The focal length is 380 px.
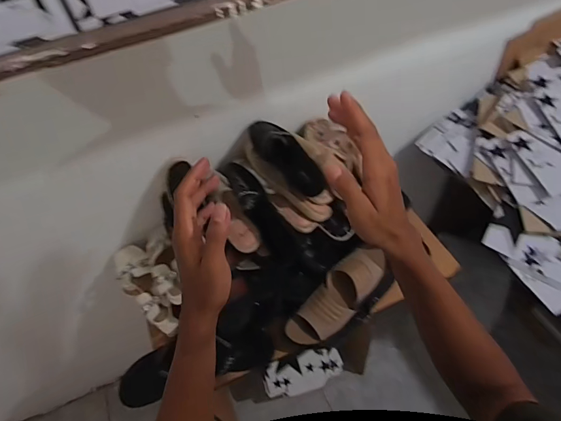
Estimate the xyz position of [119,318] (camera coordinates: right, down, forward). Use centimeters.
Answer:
(-67.5, 45.1, 159.1)

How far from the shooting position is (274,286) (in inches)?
35.62

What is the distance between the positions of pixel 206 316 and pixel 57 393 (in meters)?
1.572

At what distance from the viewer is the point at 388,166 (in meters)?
0.374

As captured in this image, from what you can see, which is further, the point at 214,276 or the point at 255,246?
the point at 255,246

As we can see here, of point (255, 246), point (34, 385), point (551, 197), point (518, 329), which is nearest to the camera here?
point (255, 246)

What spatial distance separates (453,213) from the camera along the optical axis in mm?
1688

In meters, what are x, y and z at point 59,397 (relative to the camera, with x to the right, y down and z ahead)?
(-0.914, 0.773, 1.573)

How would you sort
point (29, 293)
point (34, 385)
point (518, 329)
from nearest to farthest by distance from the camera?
point (29, 293), point (34, 385), point (518, 329)

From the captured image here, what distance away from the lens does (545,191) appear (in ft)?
3.161

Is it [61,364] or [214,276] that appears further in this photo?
[61,364]

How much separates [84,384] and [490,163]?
175.6cm

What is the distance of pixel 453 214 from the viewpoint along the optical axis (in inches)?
66.47

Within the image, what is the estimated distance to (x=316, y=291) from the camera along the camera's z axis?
0.916 metres

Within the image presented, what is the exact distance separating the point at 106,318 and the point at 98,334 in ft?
0.251

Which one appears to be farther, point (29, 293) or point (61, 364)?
point (61, 364)

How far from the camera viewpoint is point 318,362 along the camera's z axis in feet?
4.464

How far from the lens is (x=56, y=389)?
1534 millimetres

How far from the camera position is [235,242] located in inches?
32.78

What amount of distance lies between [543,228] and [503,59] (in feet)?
1.762

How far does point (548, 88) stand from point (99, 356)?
187.5 centimetres

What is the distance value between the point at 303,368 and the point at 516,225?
2.744 ft

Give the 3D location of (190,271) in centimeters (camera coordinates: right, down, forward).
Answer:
(-8.7, 5.9, 36.8)
